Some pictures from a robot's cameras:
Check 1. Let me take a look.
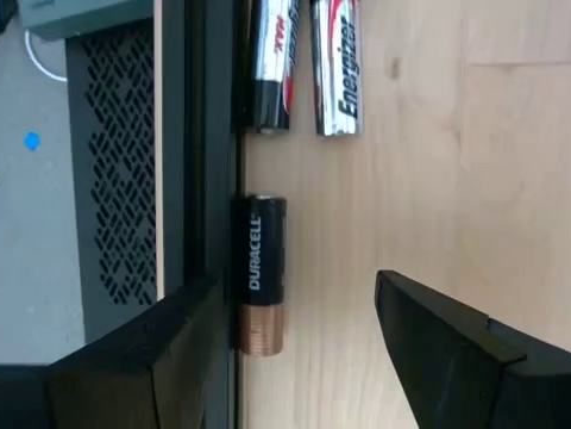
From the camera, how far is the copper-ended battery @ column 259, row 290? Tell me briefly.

About 11.1 cm from the camera.

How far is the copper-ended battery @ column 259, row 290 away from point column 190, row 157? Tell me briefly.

Just about 4.2 cm.

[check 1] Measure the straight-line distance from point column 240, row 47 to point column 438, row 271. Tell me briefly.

Around 8.7 cm.

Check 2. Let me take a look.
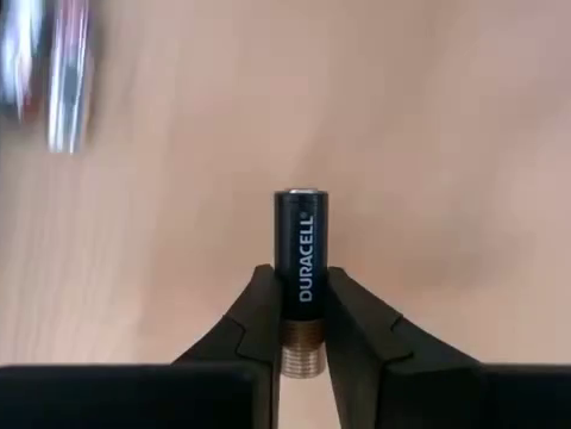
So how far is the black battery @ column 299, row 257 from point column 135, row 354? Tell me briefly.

Approximately 8.8 cm.

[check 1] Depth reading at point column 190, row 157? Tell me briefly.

10.6 cm or so.

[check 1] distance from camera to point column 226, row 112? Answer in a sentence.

Its depth is about 10.3 cm.

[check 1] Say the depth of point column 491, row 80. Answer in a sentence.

It's roughly 11.1 cm from the lens.

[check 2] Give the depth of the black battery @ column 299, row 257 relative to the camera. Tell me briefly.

Close to 9.3 cm.

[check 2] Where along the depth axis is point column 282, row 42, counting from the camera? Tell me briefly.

Close to 13.7 cm.

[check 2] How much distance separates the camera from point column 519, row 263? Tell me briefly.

Looks like 14.3 cm.

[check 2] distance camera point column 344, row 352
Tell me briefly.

Estimated at 8.1 cm.

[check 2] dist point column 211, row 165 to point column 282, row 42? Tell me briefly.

5.0 cm

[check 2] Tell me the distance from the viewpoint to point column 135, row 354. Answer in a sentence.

The depth is 14.2 cm.

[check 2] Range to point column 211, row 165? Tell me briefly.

Maybe 13.8 cm.

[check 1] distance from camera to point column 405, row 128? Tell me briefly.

11.5 cm.

